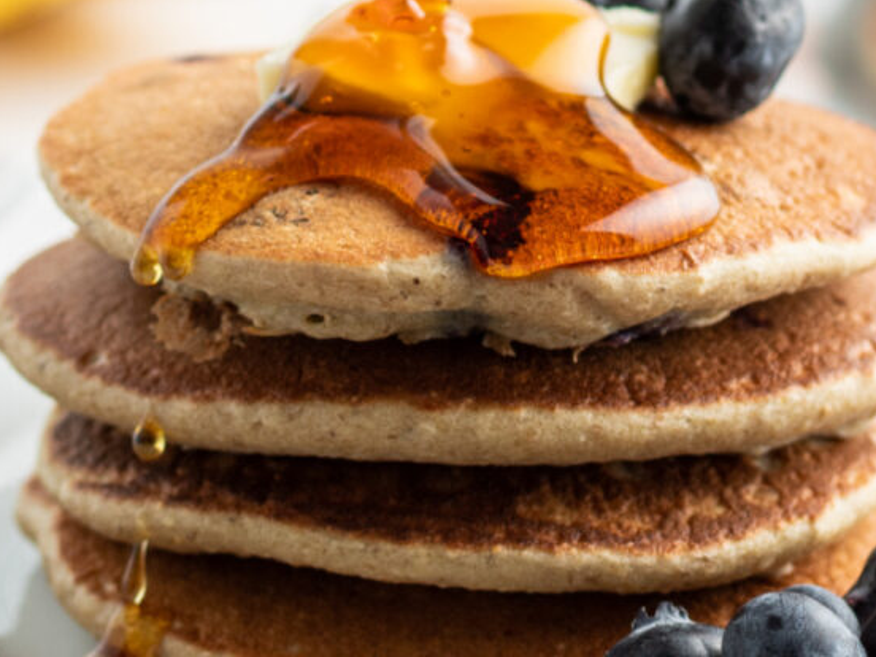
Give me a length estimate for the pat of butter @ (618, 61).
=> 4.4 cm
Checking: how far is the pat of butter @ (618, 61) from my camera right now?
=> 29.4 cm
